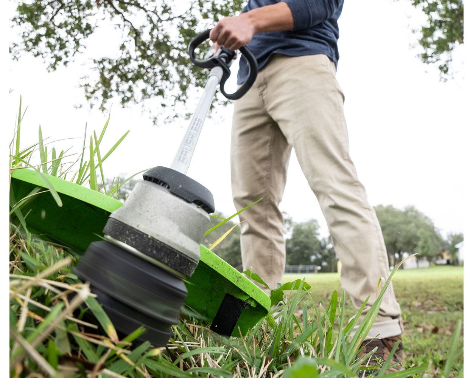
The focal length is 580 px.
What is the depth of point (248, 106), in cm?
211.8
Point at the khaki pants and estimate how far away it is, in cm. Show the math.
Position in the image: (324, 166)
Edge pixels: (265, 65), (371, 336)
Apparent size = sqrt((371 - 265)^2 + (336 - 65)^2) = 291 px
True size ≈ 95.0 cm
Distance = focal length * true size / apparent size = 580 * 95.0 / 291 = 189.3 cm
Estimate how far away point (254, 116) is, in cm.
211.5
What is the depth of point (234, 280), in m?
1.221
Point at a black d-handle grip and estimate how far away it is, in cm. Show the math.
Position in the image: (215, 62)
Edge pixels: (190, 42), (252, 84)
Apparent size = sqrt((252 - 190)^2 + (84 - 42)^2) = 75 px
True size ≈ 22.2 cm
Distance = focal length * true size / apparent size = 580 * 22.2 / 75 = 171.7 cm
